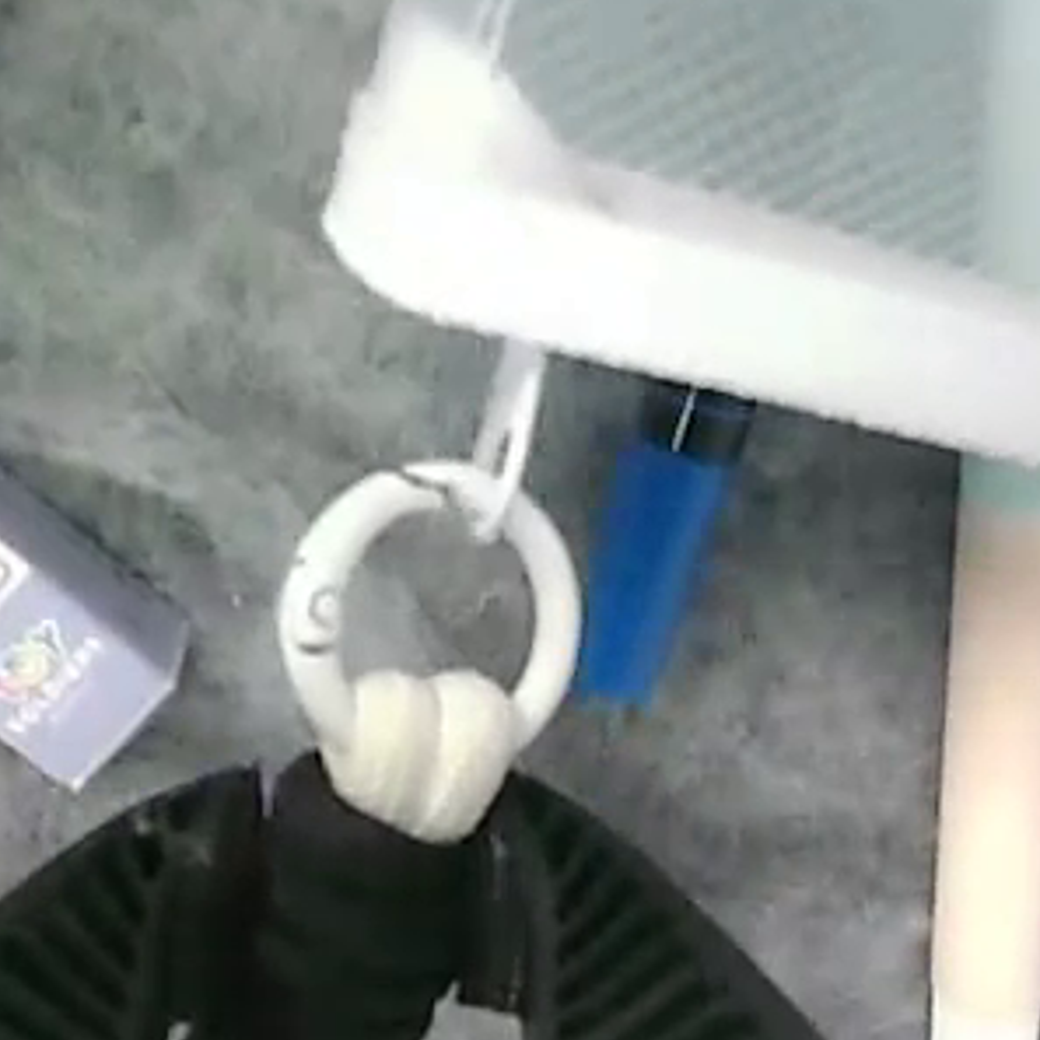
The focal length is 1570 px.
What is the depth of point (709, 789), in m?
0.167
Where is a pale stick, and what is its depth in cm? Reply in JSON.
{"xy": [1006, 845], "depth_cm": 16.3}
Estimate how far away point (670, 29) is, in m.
0.136
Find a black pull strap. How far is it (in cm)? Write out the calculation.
Location: (320, 1003)
Opposite edges: (235, 961), (425, 1032)
Size in the image = sqrt((425 - 235)**2 + (1032 - 961)**2) = 203 px
Actual size ~ 1.7 cm
Distance from the camera = focal length * actual size / size in the image = 1570 * 1.7 / 203 = 13.1 cm
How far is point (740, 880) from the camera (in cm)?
17.1
